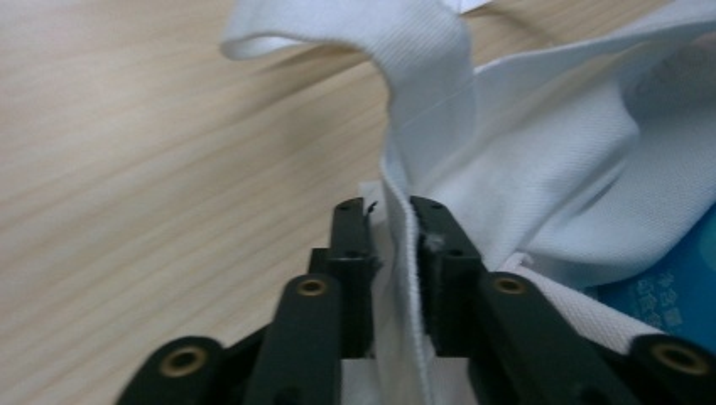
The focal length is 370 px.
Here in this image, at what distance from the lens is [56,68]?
170mm

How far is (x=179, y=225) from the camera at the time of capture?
0.454ft

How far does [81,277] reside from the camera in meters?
0.124

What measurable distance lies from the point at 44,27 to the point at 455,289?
232 mm

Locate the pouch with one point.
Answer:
(674,286)

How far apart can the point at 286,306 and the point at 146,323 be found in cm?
8.1

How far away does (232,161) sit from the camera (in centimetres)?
15.6

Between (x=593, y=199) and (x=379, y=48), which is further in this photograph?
(x=593, y=199)

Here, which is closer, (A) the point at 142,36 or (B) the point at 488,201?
(B) the point at 488,201

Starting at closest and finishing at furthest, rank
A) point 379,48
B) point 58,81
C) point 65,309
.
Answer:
point 379,48
point 65,309
point 58,81

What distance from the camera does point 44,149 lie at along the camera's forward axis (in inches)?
5.80

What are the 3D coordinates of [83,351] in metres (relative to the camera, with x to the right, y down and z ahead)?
(-0.085, 0.046, 0.113)

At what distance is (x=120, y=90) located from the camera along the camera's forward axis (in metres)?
0.168

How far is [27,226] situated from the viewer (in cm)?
13.1

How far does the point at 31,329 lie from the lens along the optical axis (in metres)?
0.114

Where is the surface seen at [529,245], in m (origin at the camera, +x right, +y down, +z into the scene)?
(0.058, 0.014, 0.124)

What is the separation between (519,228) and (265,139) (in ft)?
0.362

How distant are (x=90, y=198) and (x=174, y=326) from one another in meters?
0.063
